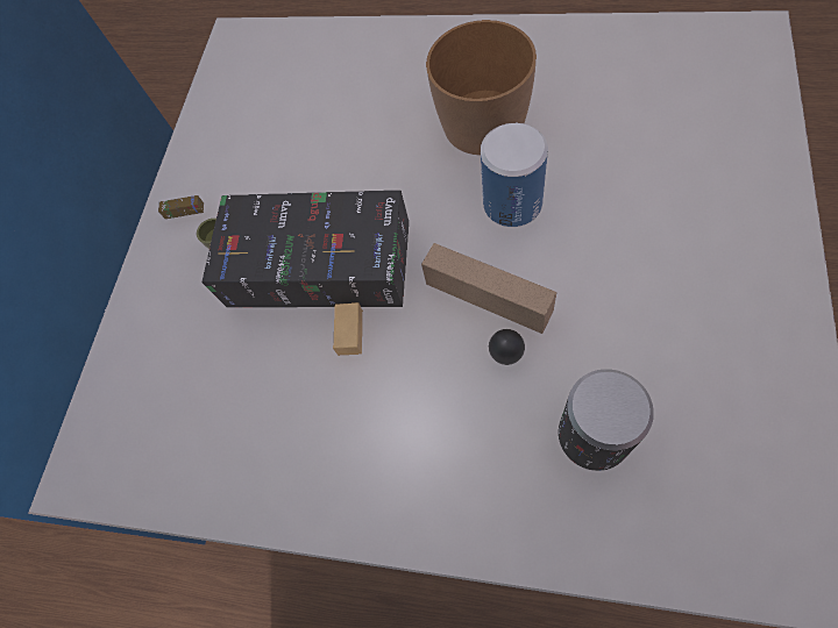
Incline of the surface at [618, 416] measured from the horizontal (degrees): 0
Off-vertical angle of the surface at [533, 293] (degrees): 90
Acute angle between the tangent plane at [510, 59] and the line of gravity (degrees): 5
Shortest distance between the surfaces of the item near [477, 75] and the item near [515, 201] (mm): 36
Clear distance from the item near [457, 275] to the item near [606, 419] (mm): 88
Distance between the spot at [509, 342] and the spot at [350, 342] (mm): 179
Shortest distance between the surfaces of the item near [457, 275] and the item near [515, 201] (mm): 79
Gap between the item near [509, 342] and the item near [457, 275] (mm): 18
